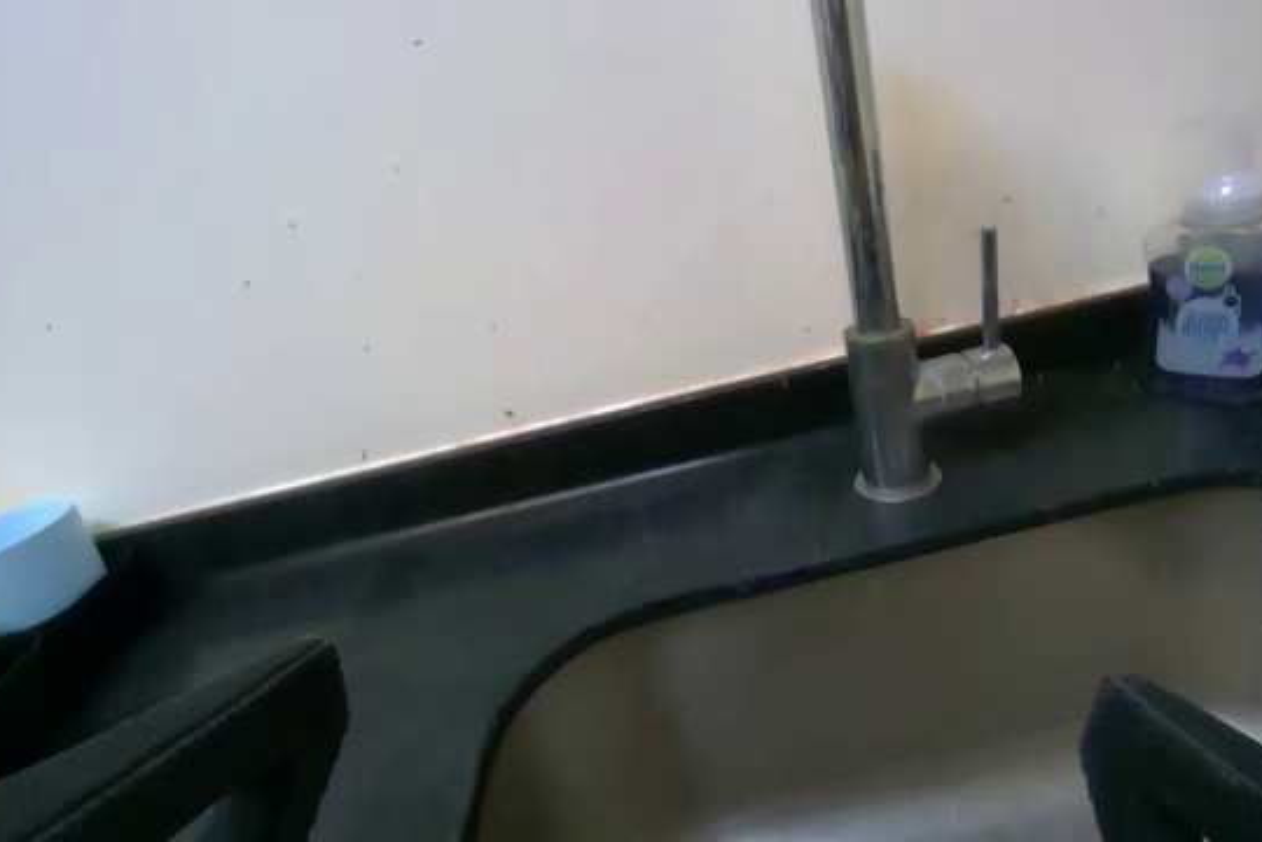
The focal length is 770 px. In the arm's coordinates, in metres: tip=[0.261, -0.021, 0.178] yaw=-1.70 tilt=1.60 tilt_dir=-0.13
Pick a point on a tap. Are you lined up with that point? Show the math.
Tap: pixel (870, 235)
Going straight down, the gripper lands: below the picture
Gap right in the picture ≈ 0.061 m
Gap up in the picture ≈ 0.282 m
Picture right, in the arm's axes = (cos(yaw), sin(yaw)) = (cos(-1.70), sin(-1.70)) = (-0.129, -0.992)
Picture up, in the arm's axes = (-sin(yaw), cos(yaw)) = (0.992, -0.129)
Move = gap right * picture right + gap up * picture up = 0.061 * (-0.129, -0.992) + 0.282 * (0.992, -0.129) = (0.272, -0.097) m
Target = tip + move = (0.261, -0.021) + (0.272, -0.097) = (0.533, -0.118) m
Length of the move = sqrt(0.272^2 + (-0.097)^2) = 0.289 m
Lined up (within 0.02 m)? 0.289 >= 0.02, so no
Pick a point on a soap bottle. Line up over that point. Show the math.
Soap bottle: pixel (1230, 291)
Going straight down, the gripper lands: below the picture
Gap right in the picture ≈ 0.241 m
Gap up in the picture ≈ 0.314 m
Picture right, in the arm's axes = (cos(yaw), sin(yaw)) = (cos(-1.70), sin(-1.70)) = (-0.129, -0.992)
Picture up, in the arm's axes = (-sin(yaw), cos(yaw)) = (0.992, -0.129)
Move = gap right * picture right + gap up * picture up = 0.241 * (-0.129, -0.992) + 0.314 * (0.992, -0.129) = (0.280, -0.280) m
Target = tip + move = (0.261, -0.021) + (0.280, -0.280) = (0.541, -0.301) m
Length of the move = sqrt(0.280^2 + (-0.280)^2) = 0.396 m
Lined up before the move (within 0.02 m)? 0.396 >= 0.02, so no
